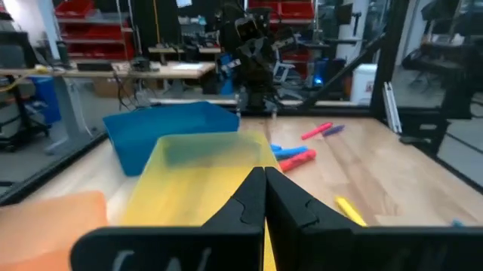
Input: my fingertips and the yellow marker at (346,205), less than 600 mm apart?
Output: Yes
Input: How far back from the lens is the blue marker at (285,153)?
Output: 494 mm
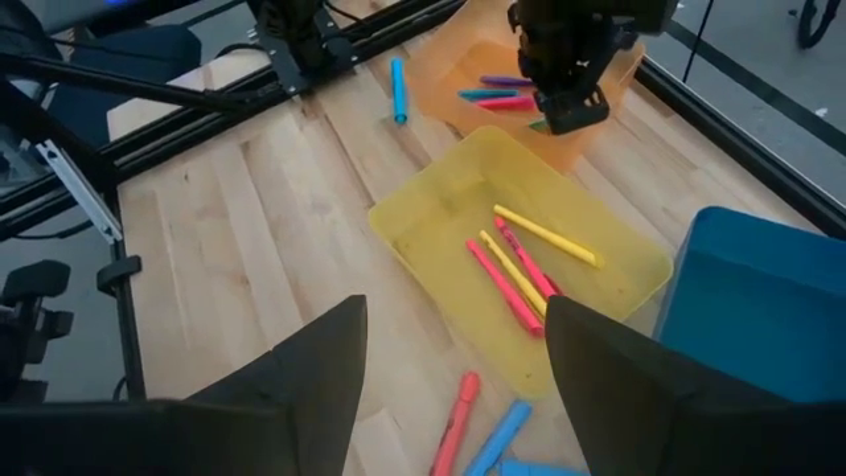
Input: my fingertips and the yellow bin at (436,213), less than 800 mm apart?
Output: Yes
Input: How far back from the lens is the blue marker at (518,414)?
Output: 395 mm
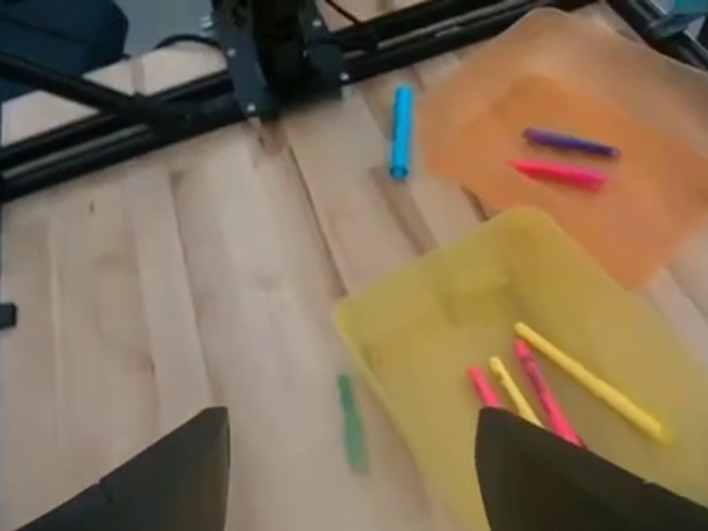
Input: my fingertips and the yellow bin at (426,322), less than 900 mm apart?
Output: Yes
